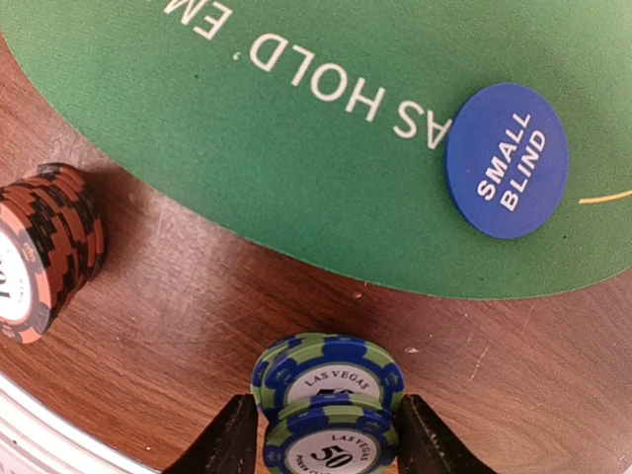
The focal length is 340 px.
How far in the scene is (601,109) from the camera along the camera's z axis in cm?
9.0

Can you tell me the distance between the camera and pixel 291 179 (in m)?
0.09

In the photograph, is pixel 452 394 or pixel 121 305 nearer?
pixel 121 305

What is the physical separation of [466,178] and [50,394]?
18.5 centimetres

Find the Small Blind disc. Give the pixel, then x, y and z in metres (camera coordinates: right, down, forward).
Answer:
(506, 161), at (0.055, -0.022, 0.088)

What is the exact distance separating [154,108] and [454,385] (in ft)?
0.46

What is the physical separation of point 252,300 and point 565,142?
115mm

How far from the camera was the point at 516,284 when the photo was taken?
4.08 inches

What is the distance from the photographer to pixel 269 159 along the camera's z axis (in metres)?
0.09

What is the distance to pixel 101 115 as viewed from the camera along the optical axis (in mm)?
78

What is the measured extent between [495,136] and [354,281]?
6.1 cm

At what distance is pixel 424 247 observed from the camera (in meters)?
0.10

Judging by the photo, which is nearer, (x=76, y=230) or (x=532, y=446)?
(x=76, y=230)

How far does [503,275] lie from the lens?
10.2 centimetres

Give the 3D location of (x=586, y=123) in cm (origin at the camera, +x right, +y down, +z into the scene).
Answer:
(9.7, -4.0, 9.1)

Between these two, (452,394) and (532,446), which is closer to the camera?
(452,394)

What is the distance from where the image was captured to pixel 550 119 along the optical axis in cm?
8.6

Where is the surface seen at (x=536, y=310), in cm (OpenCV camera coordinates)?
(8.5, 3.0, 11.1)
